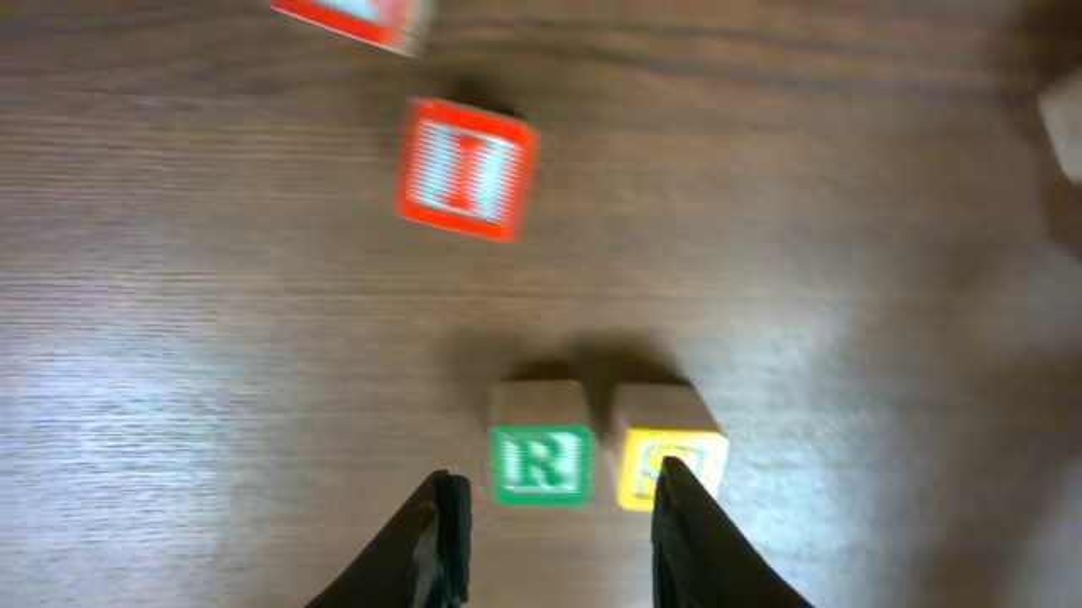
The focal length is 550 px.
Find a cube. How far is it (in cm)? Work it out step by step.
Location: (470, 146)
Edge pixels: (451, 231), (479, 110)
Size in pixels = sqrt((479 - 451)^2 + (231 - 110)^2) = 124 px
Actual size: about 3.1 cm
Distance from the camera = focal length * actual size / size in pixels = 550 * 3.1 / 124 = 13.8 cm
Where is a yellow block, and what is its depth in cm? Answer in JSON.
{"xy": [697, 446], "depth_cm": 17.2}
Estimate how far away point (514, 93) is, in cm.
16.2
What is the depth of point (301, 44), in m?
0.15
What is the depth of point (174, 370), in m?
0.19
